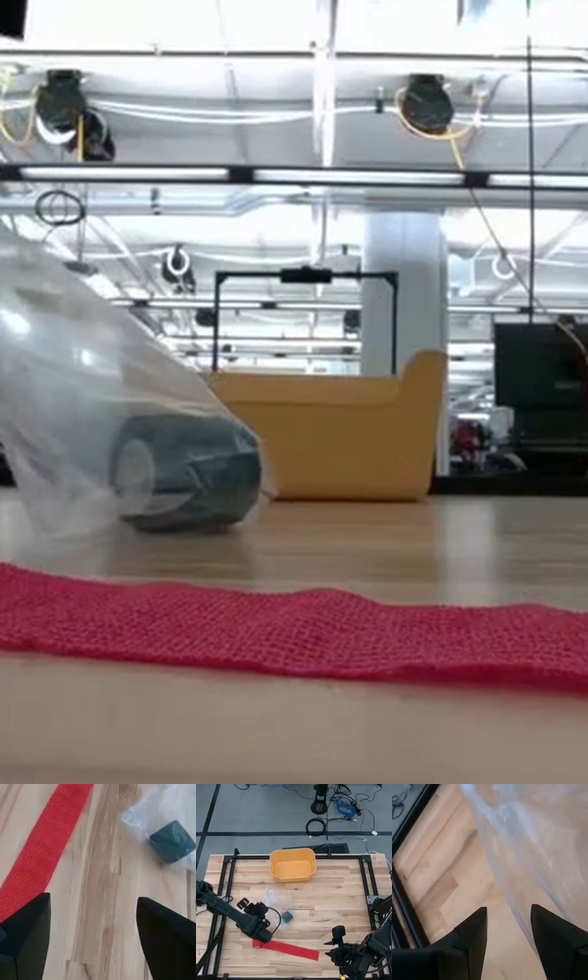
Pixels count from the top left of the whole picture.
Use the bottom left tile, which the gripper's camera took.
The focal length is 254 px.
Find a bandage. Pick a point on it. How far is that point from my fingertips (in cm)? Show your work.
Where the fingertips would meet: pixel (96, 905), depth ≈ 10.9 cm
Bandage: pixel (51, 829), depth ≈ 35.2 cm
Forward = object depth - fingertip depth = 35.2 - 10.9 = 24.3 cm
Right of the fingertips ≈ -3.9 cm
Down from the fingertips ≈ -6.4 cm
Total distance = √(forward² + right² + down²) = √(24.3² + (-3.9)² + (-6.4)²) = 25.4 cm
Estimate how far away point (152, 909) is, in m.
0.088
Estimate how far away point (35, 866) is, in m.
0.326
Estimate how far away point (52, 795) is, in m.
0.371
